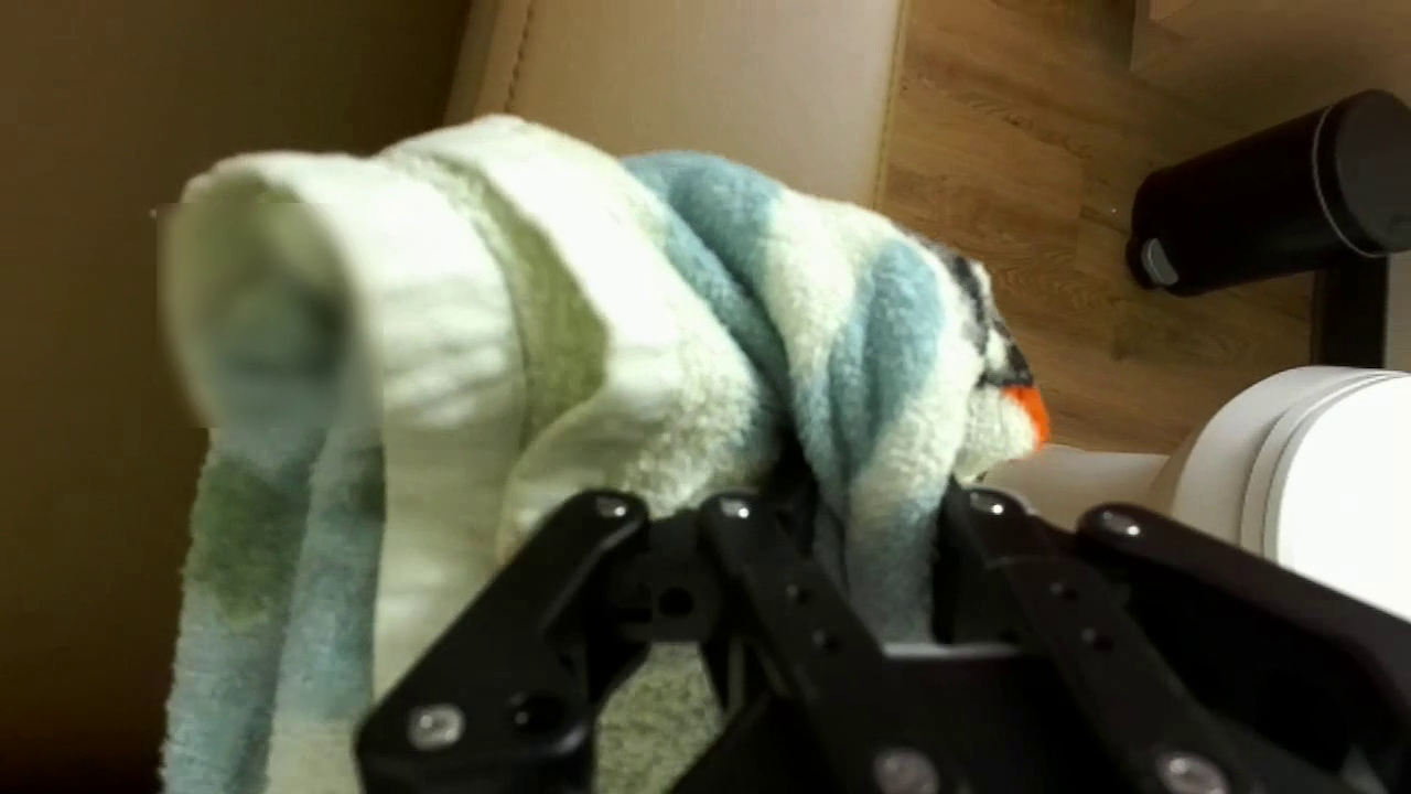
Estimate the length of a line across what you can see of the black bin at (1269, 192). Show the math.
Actual size ≈ 19.4 cm
Edge pixels: (1258, 132), (1286, 275)
Size in the image = sqrt((1286 - 1258)^2 + (275 - 132)^2) = 146 px
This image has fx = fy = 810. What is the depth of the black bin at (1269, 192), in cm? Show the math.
Depth = focal length * actual size / size in the image = 810 * 19.4 / 146 = 107.6 cm
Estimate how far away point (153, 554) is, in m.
0.336
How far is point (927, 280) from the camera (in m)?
0.143
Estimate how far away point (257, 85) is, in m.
0.355
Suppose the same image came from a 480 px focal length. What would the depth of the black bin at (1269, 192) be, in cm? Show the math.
Depth = focal length * actual size / size in the image = 480 * 19.4 / 146 = 63.8 cm
